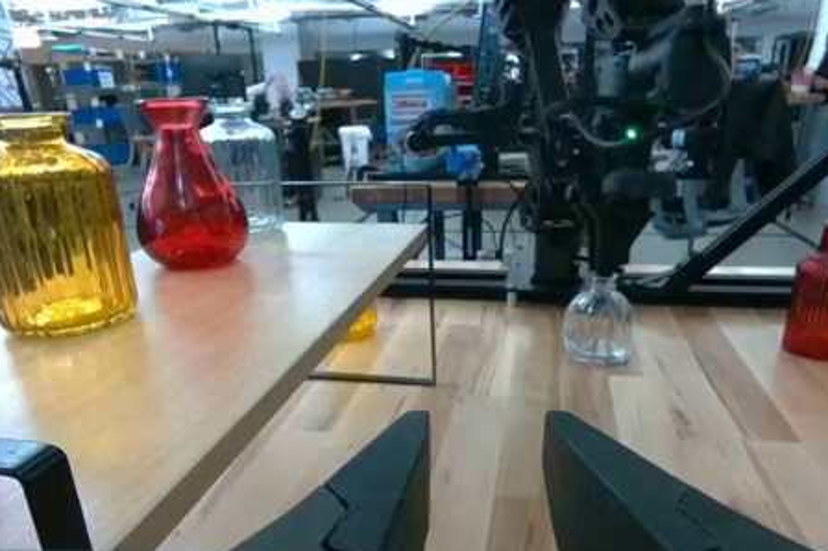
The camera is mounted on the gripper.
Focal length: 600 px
For the amber ribbed vase located at [36, 183] to get to the red vase located at [191, 217], it must be dragged across the image to the right.
Pushing the red vase located at [191, 217] to the amber ribbed vase located at [36, 183] moves it, in depth from the camera, closer
The vertical direction in the image that takes the gripper away from the amber ribbed vase located at [36, 183] is down.
